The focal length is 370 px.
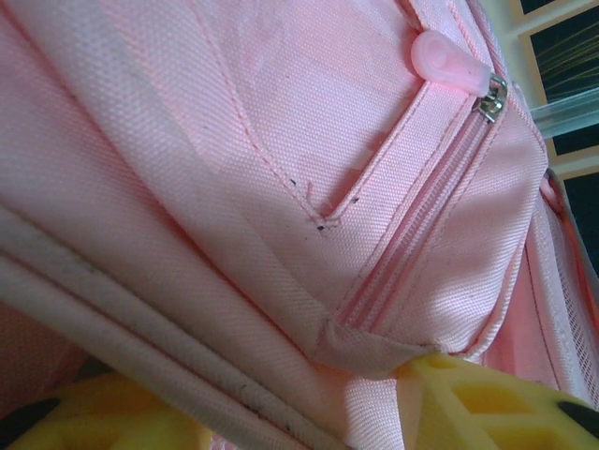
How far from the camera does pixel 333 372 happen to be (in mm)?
83

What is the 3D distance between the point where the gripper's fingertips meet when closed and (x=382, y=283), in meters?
0.029

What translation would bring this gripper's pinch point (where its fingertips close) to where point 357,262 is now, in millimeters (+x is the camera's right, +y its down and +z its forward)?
(15, -25, 6)

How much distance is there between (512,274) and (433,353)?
2.08 inches

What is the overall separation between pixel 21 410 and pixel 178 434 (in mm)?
25

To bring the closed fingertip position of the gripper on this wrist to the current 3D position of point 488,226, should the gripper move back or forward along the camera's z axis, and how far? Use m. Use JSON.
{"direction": "forward", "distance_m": 0.028}

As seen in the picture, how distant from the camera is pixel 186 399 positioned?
5.9 cm

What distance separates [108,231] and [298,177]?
0.166 ft

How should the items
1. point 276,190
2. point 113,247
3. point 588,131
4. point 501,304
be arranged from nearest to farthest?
point 113,247, point 276,190, point 501,304, point 588,131

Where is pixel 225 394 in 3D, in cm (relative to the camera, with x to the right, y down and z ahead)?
(-1.3, 2.9, 6.4)

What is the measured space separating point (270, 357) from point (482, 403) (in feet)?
0.140

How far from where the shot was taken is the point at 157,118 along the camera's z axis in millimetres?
65

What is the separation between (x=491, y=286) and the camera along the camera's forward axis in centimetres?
10.8

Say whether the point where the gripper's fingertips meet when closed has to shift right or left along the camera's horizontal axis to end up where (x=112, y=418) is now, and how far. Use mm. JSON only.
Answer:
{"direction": "left", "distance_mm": 31}

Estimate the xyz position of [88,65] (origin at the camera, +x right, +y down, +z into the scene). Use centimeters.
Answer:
(-3.4, -2.6, 5.9)

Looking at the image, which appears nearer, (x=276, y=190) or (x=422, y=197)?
(x=276, y=190)

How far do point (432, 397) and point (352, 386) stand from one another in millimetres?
22

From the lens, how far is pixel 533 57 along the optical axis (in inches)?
18.71

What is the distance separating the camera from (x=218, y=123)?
7.6cm

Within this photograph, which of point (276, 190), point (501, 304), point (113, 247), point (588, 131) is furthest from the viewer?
point (588, 131)

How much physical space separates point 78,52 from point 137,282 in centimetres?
3.8

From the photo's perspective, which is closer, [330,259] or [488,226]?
[330,259]

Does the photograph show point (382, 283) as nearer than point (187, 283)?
No

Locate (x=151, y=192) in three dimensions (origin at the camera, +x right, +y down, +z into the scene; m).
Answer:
(-0.027, -0.006, 0.068)

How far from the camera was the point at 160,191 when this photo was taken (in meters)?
0.067

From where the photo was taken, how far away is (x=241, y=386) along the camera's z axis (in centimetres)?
6.5

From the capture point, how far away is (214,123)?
75mm
